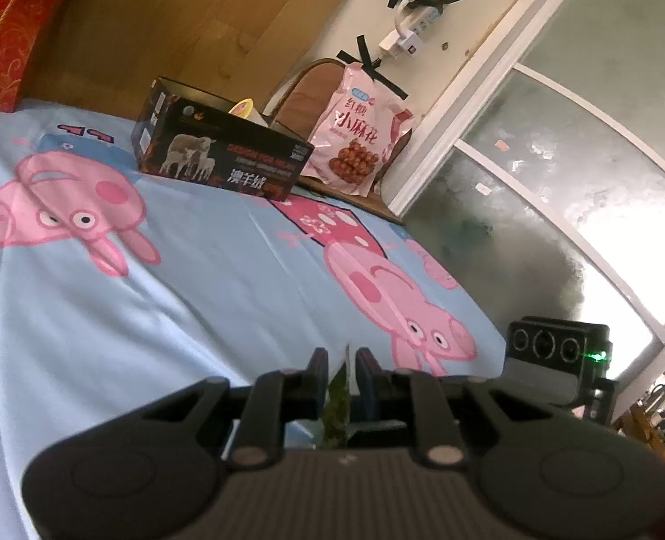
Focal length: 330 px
Operator: Estimate the true distance between the wooden headboard @ (183,31) and the spot at (534,187). Round it.
Robot: ~73 cm
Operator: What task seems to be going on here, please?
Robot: It seems that a small green item is being picked up or moved over a bed, though its destination isn't clear.
Operator: Work out which of the blue pig-print bed sheet @ (196,285) and the spot at (429,431) is closer to the camera.
Robot: Looks like the spot at (429,431).
Operator: What is the Euclidean distance between the pink snack bag @ (356,129) and the blue pig-print bed sheet @ (196,285)? Round it.
Robot: Estimated: 46 cm.
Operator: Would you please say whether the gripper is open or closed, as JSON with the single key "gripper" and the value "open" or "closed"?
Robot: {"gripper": "closed"}
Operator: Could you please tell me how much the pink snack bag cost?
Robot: I'm sorry, but I can't tell the price of the pink snack bag from this photo.
